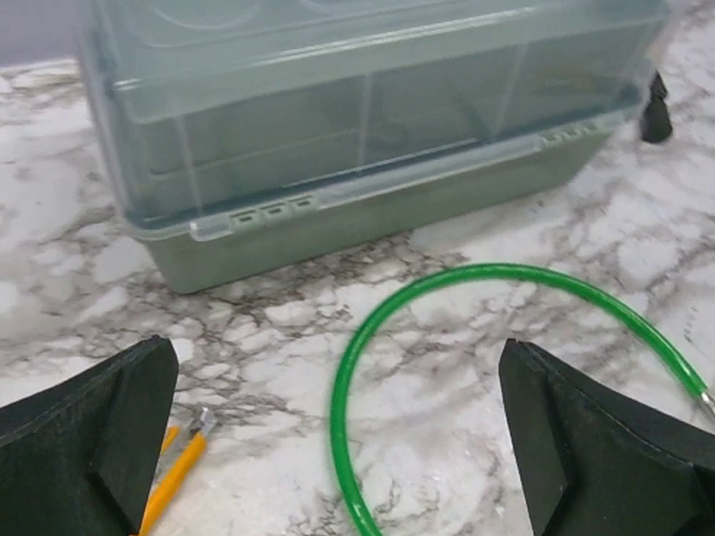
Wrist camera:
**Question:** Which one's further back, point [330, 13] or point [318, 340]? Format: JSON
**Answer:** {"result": "point [318, 340]"}

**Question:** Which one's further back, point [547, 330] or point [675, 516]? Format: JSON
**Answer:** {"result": "point [547, 330]"}

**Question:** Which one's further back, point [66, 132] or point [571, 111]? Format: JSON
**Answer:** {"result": "point [66, 132]"}

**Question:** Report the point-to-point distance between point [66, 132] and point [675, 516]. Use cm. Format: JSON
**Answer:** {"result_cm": 58.7}

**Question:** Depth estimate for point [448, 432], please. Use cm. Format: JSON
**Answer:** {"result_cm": 42.4}

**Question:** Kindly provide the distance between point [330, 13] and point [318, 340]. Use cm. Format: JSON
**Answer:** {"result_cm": 23.8}

